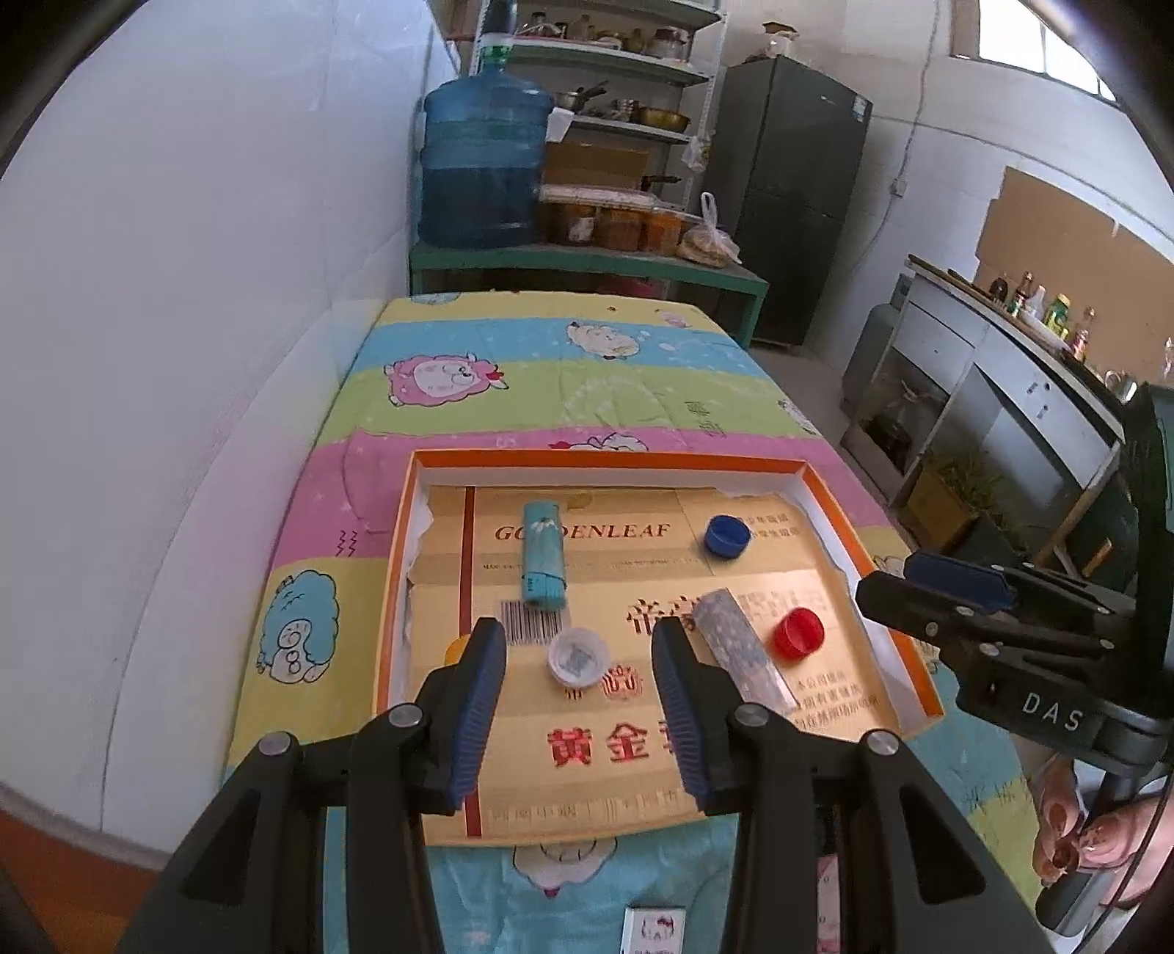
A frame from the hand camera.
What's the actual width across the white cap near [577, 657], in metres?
0.030
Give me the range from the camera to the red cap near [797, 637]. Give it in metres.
0.243
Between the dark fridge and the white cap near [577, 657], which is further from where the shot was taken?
dark fridge
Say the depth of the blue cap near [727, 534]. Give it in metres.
0.288
